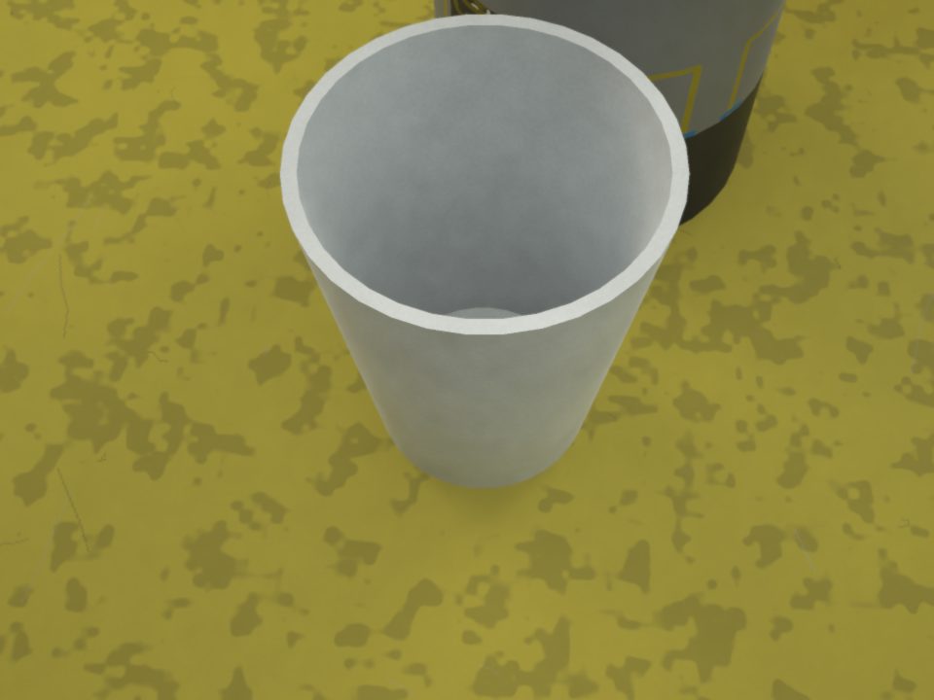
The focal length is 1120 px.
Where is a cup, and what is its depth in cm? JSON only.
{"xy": [484, 227], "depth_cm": 27.0}
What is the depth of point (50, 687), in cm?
25.0
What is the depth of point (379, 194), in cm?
24.7
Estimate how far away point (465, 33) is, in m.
0.23
